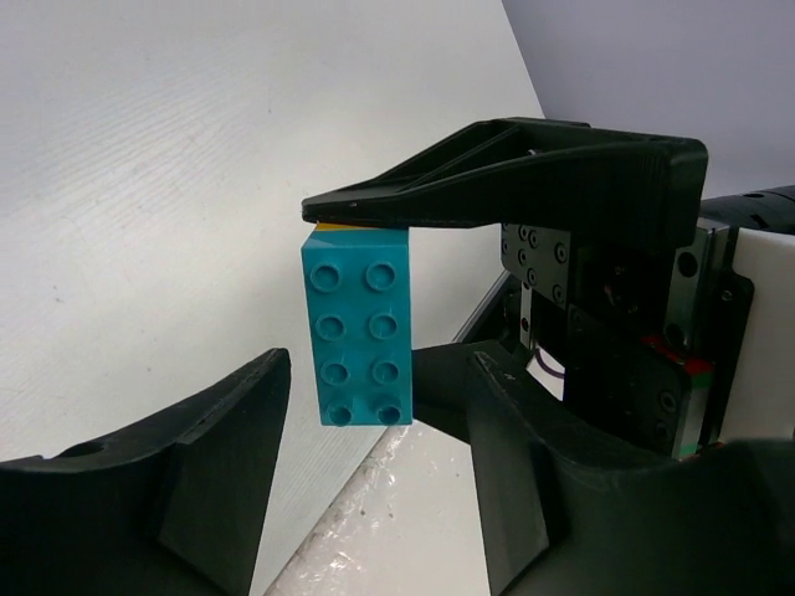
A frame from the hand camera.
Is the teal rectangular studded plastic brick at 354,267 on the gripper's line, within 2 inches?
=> yes
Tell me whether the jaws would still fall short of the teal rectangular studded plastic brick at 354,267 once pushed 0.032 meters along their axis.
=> no
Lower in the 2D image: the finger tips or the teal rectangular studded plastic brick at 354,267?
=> the finger tips
